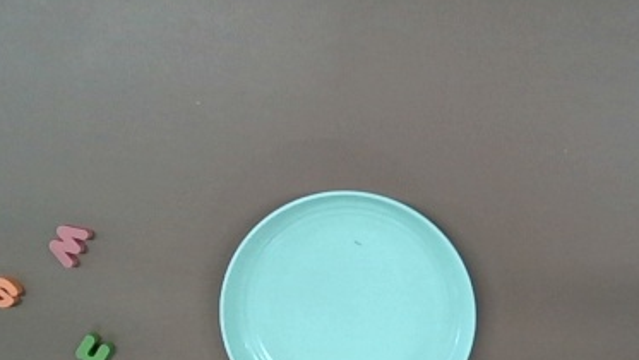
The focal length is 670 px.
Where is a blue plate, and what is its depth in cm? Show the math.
Location: (350, 311)
Edge pixels: (220, 314), (475, 314)
Size in pixels = 475 - 220 = 255 px
Real size ≈ 19.8 cm
Distance from the camera = focal length · real size / size in pixels = 670 · 19.8 / 255 = 52.0 cm
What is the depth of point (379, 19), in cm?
48.9
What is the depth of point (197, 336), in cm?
54.9
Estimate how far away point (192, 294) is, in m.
0.542
